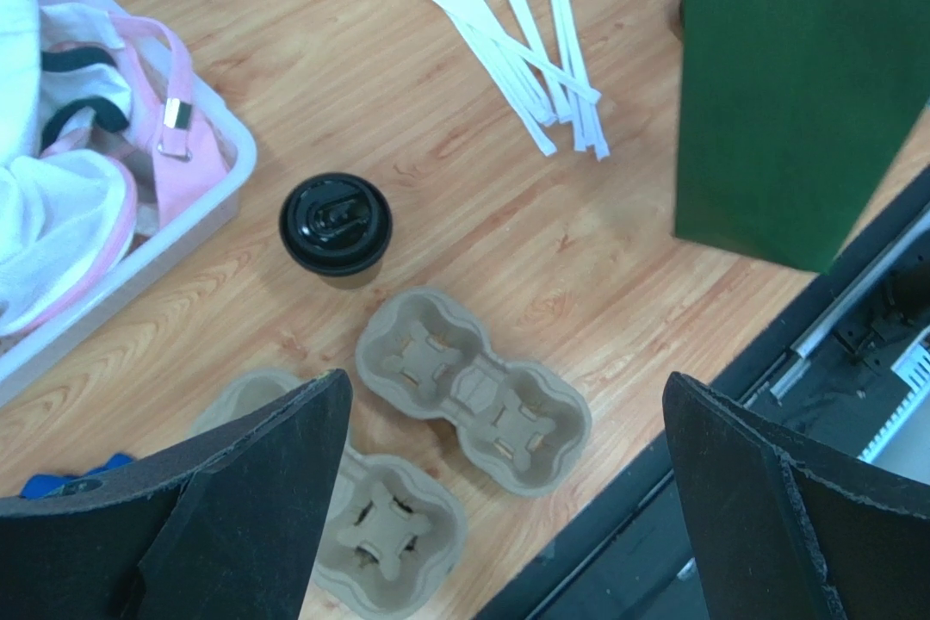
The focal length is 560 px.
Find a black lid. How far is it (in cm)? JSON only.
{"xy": [334, 218], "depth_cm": 44.0}
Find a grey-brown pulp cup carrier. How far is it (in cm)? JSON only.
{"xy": [430, 367], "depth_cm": 52.3}
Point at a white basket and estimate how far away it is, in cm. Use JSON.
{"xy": [5, 362], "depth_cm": 37.8}
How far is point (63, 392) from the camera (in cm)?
47.1
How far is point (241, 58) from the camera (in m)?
0.576
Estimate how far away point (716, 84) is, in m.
0.316
